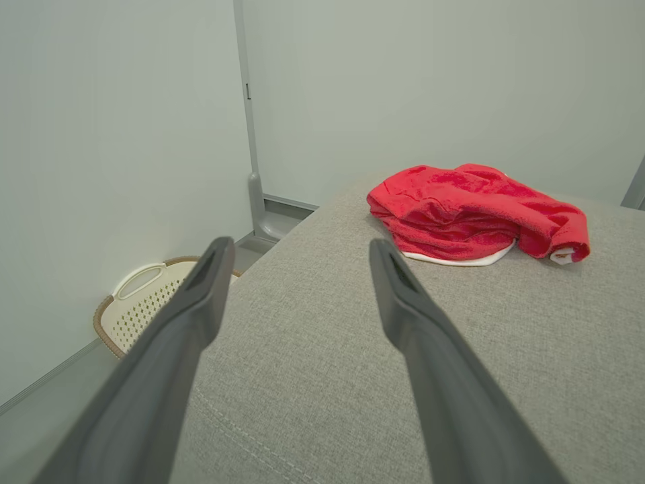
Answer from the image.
What's the spatial distance between the point at (x=359, y=275) and the cushion at (x=533, y=349)?
Answer:
0.146 m.
Depth reading at the garment at (x=465, y=211)?
Answer:
0.331 m.
how far away is the cream perforated basket at (x=143, y=302) from the garment at (x=465, y=211)
Answer:
0.611 m.
I need to know: is the cushion at (x=533, y=349) nearer the camera than the point at (x=396, y=304) is?
Answer:
No.
Tell me how far into the scene the cream perforated basket at (x=143, y=302) sits, measured from the camera.
Answer:
0.640 m.
From the camera, how far is the point at (x=580, y=318)?
Answer:
0.276 m.
If I'm looking through this camera, how far away is the point at (x=458, y=273)?
Answer:
0.322 m.
I'd like to know the distance between the point at (x=103, y=83) and the point at (x=396, y=304).
Answer:
0.590 m.
